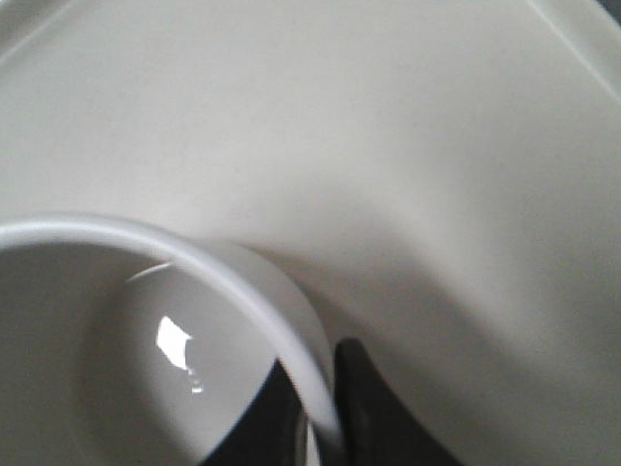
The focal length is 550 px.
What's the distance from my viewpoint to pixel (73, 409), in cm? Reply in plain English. Pixel (73, 409) has a depth from the camera of 16.1 cm.
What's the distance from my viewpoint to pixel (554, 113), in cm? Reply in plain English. Pixel (554, 113) has a depth from the camera of 17.3 cm.
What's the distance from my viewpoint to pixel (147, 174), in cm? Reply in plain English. Pixel (147, 174) has a depth from the camera of 19.5 cm.
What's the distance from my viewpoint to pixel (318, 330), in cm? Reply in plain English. Pixel (318, 330) has a depth from the camera of 17.9 cm.
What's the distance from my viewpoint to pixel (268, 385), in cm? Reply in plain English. Pixel (268, 385) has a depth from the camera of 9.5 cm.
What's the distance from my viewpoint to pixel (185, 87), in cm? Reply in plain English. Pixel (185, 87) has a depth from the camera of 19.5 cm.
